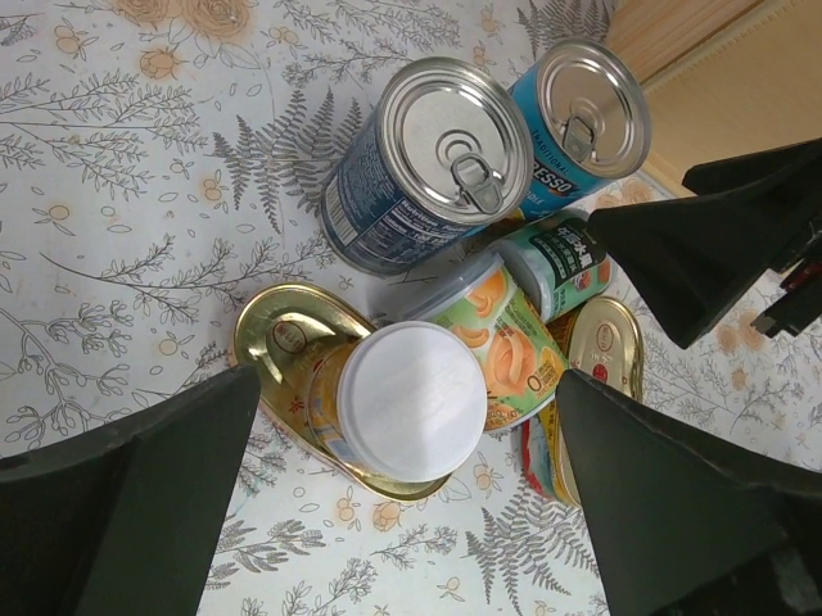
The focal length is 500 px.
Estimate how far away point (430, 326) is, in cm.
21.4
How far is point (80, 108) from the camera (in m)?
0.27
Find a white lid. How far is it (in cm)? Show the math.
Pixel: (412, 403)
Edges: (412, 322), (412, 481)
Apparent size = 481 - 322 = 159 px
Real size ~ 6.4 cm
Distance from the camera = focal length * real size / apparent size = 500 * 6.4 / 159 = 20.1 cm
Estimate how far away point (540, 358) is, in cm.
28.3
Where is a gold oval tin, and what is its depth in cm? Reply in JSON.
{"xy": [289, 326], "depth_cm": 26.0}
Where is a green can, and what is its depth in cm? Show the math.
Pixel: (558, 263)
Edges: (534, 223), (578, 305)
Apparent size = sqrt((578 - 534)**2 + (305 - 223)**2) = 93 px
Real size ~ 6.0 cm
Distance from the camera = focal length * real size / apparent size = 500 * 6.0 / 93 = 32.3 cm
